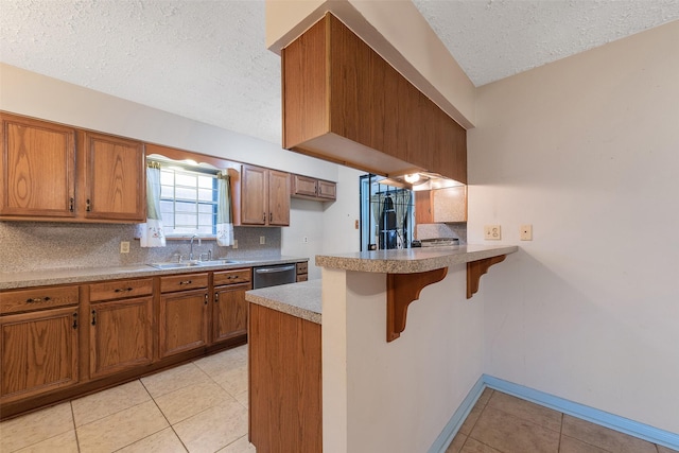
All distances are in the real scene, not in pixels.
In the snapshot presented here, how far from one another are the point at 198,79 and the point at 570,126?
280 centimetres

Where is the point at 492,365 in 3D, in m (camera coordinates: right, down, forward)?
(1.23, 1.11, 2.12)

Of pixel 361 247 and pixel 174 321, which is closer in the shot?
pixel 174 321

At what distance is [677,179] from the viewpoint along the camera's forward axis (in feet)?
4.95

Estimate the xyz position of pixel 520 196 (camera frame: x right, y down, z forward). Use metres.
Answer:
(1.38, -0.23, 2.02)

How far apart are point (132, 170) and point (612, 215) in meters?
3.79

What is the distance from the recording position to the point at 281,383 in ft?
3.93

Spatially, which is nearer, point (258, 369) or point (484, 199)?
point (258, 369)

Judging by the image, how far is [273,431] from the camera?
1244 mm

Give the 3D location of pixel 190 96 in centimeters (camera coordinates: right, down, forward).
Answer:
(-135, -118, 240)

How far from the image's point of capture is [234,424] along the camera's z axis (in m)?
1.70

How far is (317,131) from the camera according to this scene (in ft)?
3.41

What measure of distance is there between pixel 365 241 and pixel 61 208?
3424 millimetres

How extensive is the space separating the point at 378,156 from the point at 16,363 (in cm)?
269

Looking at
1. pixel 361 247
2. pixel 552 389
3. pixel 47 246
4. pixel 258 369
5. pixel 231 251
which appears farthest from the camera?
pixel 361 247

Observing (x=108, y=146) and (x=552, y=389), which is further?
(x=108, y=146)

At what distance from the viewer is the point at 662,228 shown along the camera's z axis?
5.08 feet

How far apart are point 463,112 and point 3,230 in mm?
3711

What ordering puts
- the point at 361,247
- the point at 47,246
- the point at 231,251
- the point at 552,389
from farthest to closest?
the point at 361,247
the point at 231,251
the point at 47,246
the point at 552,389

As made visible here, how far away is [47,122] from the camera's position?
2076 mm

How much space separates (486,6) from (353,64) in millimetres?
913

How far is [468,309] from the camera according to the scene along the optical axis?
1938 mm

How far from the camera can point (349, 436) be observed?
95 centimetres
